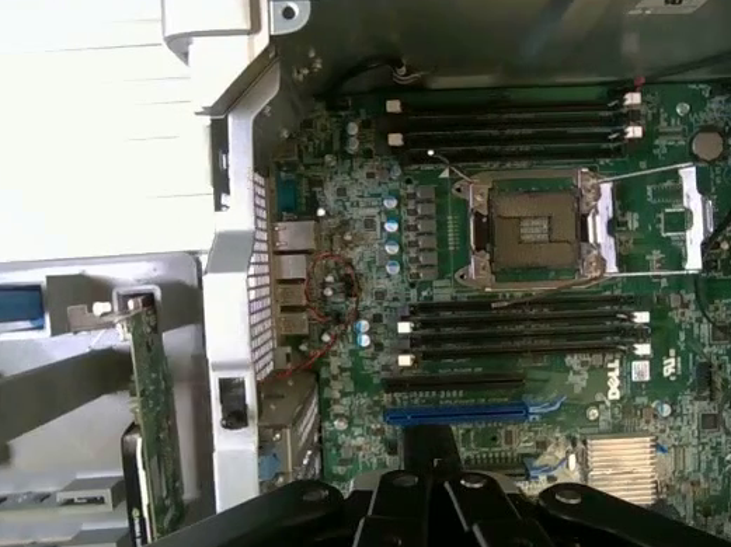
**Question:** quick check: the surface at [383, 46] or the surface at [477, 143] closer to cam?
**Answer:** The surface at [383, 46].

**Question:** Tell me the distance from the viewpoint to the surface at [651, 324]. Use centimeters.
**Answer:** 35.7 cm.

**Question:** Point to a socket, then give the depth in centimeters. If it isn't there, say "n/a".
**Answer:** [533, 230], 35.3 cm

